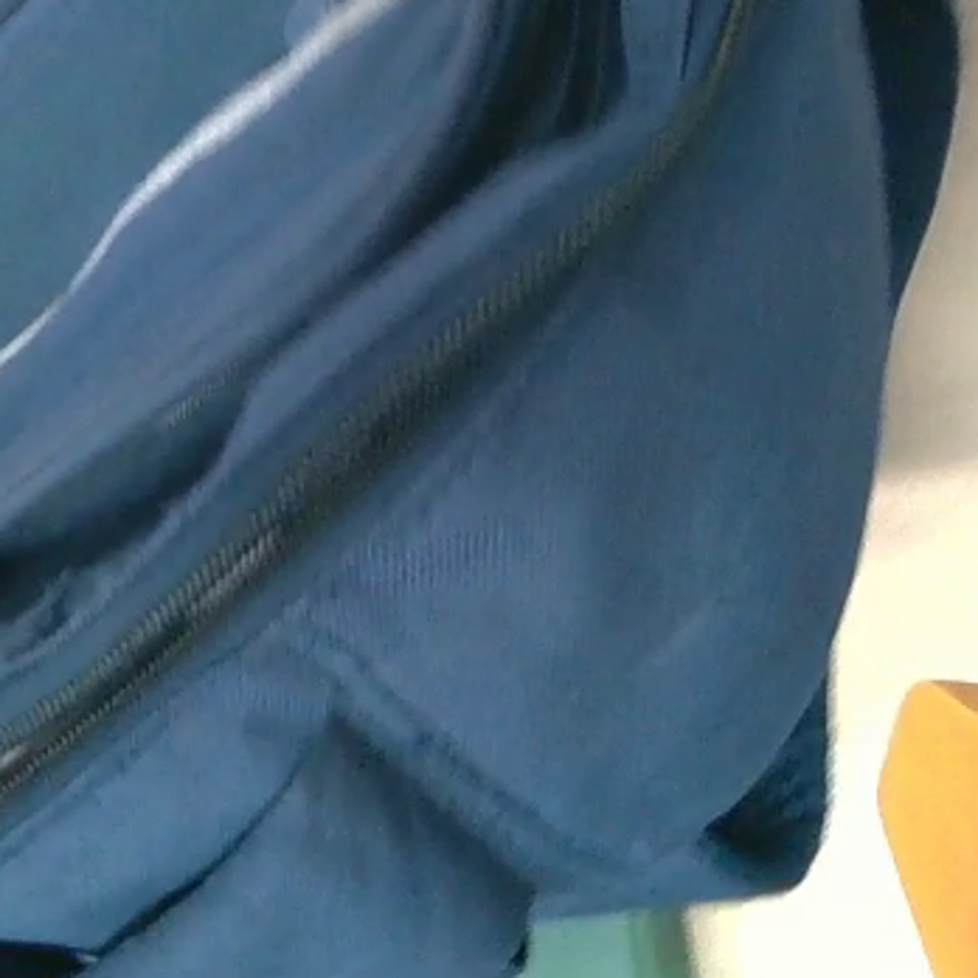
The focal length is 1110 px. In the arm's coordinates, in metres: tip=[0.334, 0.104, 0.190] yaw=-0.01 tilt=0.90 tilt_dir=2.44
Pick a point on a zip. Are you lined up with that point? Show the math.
Zip: pixel (321, 481)
Spot straight below the gripper: (698, 623)
Error right in the image ≈ -0.028 m
Error up in the image ≈ 0.019 m
Image right, in the arm's axes = (cos(yaw), sin(yaw)) = (cos(-0.01), sin(-0.01)) = (1.000, -0.010)
Image up, in the arm's axes = (-sin(yaw), cos(yaw)) = (0.010, 1.000)
Move = error right × image right + error up × image up = -0.028 × (1.000, -0.010) + 0.019 × (0.010, 1.000) = (-0.028, 0.019) m
Target = tip + move = (0.334, 0.104) + (-0.028, 0.019) = (0.306, 0.123) m
Distance to move = √((-0.028)² + 0.019²) = 0.034 m
Lined up (within 0.02 m)? 0.034 ≥ 0.02, so no
